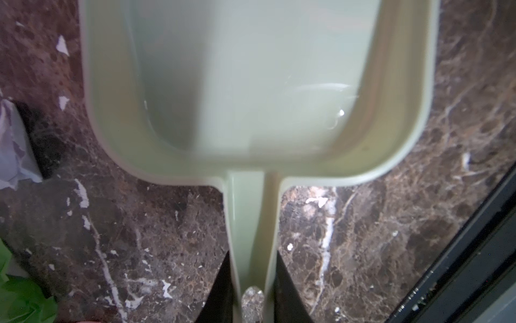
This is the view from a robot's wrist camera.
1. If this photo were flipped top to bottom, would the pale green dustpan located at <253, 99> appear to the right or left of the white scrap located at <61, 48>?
Right.
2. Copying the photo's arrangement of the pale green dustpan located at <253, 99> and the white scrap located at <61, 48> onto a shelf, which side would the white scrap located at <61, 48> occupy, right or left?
Left.
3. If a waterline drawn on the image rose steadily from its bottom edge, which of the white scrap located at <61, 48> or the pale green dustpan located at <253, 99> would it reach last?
The white scrap.
